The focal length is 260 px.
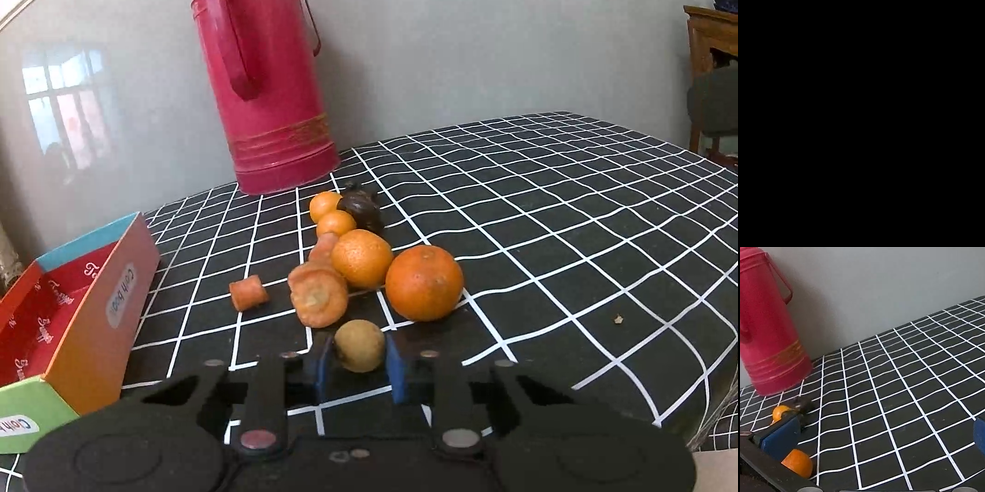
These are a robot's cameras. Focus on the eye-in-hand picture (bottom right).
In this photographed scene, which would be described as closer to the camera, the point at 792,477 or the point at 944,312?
the point at 792,477

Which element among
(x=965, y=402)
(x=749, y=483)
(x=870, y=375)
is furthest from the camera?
(x=870, y=375)

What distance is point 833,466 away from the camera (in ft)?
0.944

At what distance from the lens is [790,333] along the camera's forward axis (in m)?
0.545

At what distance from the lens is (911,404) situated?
13.67 inches

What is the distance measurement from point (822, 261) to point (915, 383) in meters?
0.390

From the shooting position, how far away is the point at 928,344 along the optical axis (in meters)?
0.498

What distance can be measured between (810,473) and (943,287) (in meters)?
0.567

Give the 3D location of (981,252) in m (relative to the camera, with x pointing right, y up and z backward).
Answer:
(0.324, 0.320, -0.621)

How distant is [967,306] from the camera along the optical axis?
0.620 metres

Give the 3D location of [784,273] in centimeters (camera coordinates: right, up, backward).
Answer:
(-19.5, 22.9, -59.5)

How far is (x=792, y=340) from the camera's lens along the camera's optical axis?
1.798 feet

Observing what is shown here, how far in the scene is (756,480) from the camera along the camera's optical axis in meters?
0.063

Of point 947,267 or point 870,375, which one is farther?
point 947,267

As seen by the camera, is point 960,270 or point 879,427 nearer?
point 879,427

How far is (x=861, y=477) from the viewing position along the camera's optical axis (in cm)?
25.9

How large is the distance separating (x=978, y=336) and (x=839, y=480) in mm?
355

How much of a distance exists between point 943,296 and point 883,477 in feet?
1.769

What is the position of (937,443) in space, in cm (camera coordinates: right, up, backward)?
(7.8, -7.9, -26.3)

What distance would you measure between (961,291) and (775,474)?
27.42 inches

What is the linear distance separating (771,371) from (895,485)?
38.1cm

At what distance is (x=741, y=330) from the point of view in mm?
468

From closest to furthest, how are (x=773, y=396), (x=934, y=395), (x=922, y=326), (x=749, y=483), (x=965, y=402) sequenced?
(x=749, y=483) < (x=965, y=402) < (x=934, y=395) < (x=773, y=396) < (x=922, y=326)
